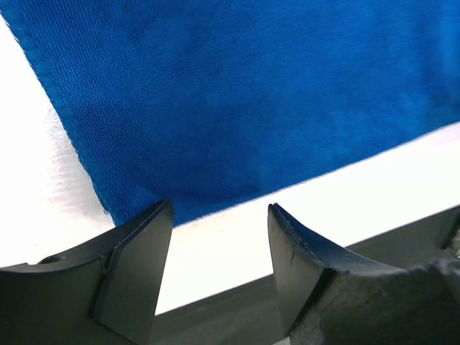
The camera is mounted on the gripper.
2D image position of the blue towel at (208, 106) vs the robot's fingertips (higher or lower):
higher
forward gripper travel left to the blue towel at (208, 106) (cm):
3.5
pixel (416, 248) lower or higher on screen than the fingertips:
lower
